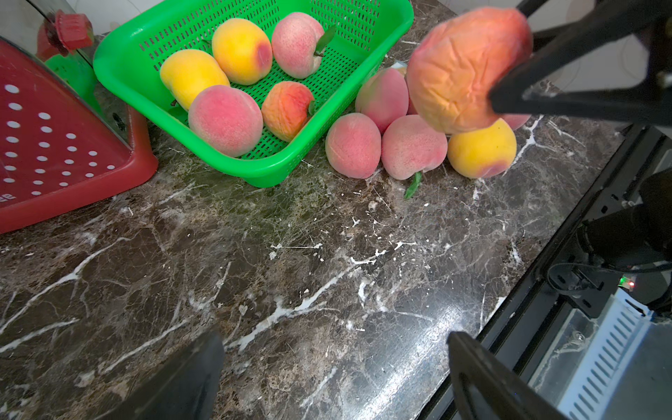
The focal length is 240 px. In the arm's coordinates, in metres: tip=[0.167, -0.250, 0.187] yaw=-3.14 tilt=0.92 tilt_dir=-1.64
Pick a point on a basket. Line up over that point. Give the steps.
Basket: pixel (173, 27)
Where the gripper would land: (318, 333)
Error right in the picture ≈ -0.201 m
Error up in the picture ≈ 0.339 m
Picture right, in the arm's axes = (cos(yaw), sin(yaw)) = (cos(-3.14), sin(-3.14)) = (-1.000, -0.002)
Picture up, in the arm's axes = (-sin(yaw), cos(yaw)) = (0.002, -1.000)
Move = error right × picture right + error up × picture up = -0.201 × (-1.000, -0.002) + 0.339 × (0.002, -1.000) = (0.202, -0.339) m
New position = tip + move = (0.167, -0.250) + (0.202, -0.339) = (0.369, -0.589) m
Distance to move = √(0.202² + (-0.339)²) = 0.395 m
Lined up already (within 0.02 m)? 0.395 ≥ 0.02, so no
